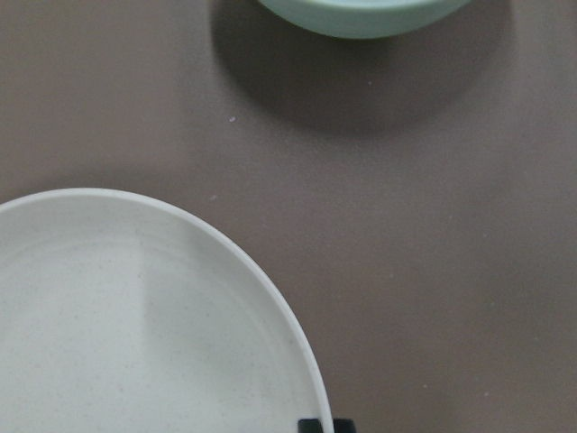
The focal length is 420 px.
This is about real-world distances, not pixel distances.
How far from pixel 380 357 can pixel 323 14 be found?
0.134m

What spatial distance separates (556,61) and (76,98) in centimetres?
21.9

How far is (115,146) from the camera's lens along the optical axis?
0.193 meters

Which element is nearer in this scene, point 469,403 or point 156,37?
point 469,403

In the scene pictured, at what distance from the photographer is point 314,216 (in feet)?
0.600

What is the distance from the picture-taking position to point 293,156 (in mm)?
186

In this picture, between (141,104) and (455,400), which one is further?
(141,104)

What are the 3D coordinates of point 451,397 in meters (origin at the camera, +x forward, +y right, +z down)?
(0.171, 0.066, 0.075)

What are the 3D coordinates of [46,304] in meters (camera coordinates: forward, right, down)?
(0.181, -0.106, 0.039)

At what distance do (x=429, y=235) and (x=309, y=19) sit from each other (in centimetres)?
9.9

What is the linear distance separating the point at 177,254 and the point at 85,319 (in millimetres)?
51

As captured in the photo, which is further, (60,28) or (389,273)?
(60,28)

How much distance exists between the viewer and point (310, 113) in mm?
188

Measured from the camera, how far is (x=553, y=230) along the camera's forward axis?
0.175 m

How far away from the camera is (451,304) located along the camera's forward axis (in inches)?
6.89

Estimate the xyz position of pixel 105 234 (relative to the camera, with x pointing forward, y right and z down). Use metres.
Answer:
(0.176, -0.078, 0.008)

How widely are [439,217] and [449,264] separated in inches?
0.80

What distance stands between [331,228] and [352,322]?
1.61 inches

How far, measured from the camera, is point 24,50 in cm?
20.2

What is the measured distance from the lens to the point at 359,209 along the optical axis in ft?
0.596

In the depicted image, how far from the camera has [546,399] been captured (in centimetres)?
16.8
